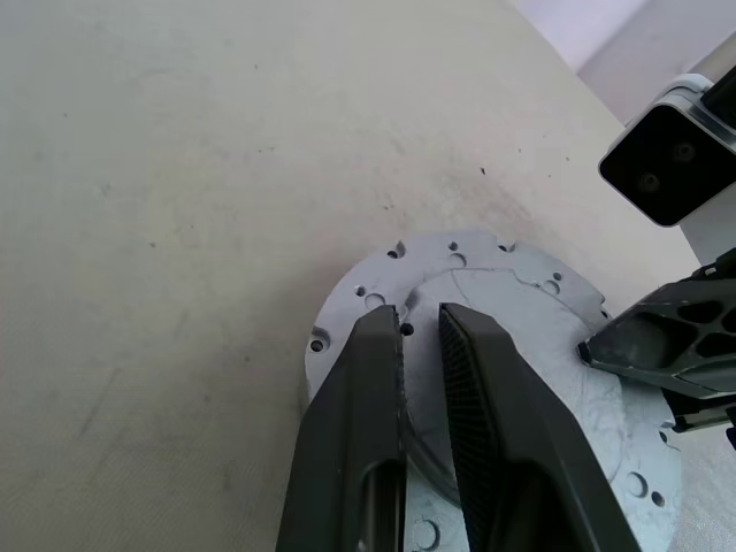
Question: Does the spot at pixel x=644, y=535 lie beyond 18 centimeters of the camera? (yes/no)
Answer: no

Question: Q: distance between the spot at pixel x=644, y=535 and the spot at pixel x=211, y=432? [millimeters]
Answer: approximately 99 millimeters

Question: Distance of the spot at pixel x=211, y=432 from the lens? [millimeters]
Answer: approximately 110 millimeters

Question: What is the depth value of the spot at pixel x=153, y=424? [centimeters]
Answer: approximately 10.5 centimeters

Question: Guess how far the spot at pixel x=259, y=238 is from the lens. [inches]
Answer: approximately 5.8 inches

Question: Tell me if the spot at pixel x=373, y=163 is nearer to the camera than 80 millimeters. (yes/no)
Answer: no

